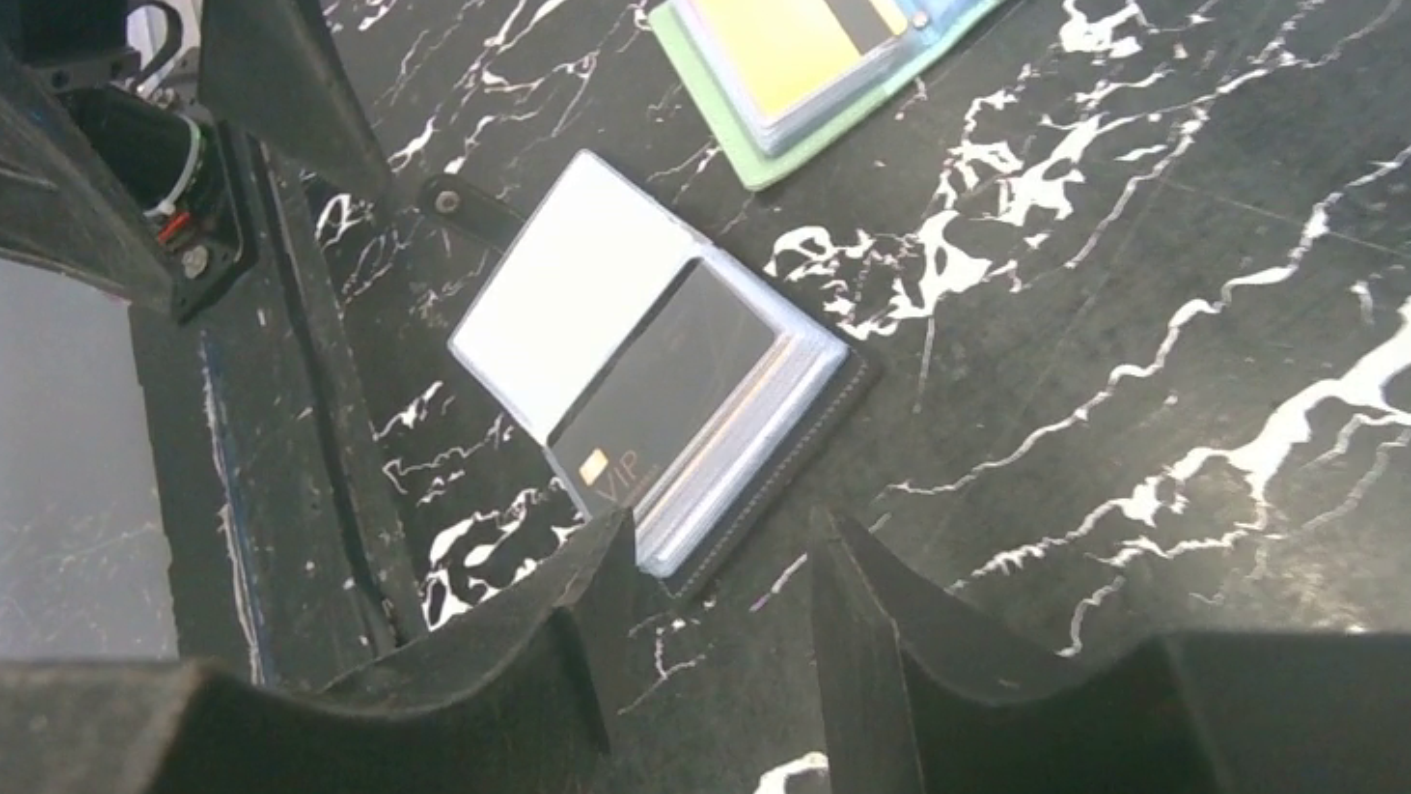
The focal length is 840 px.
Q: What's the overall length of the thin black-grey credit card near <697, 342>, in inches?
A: 3.3 inches.
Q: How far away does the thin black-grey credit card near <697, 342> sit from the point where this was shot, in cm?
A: 27.3 centimeters.
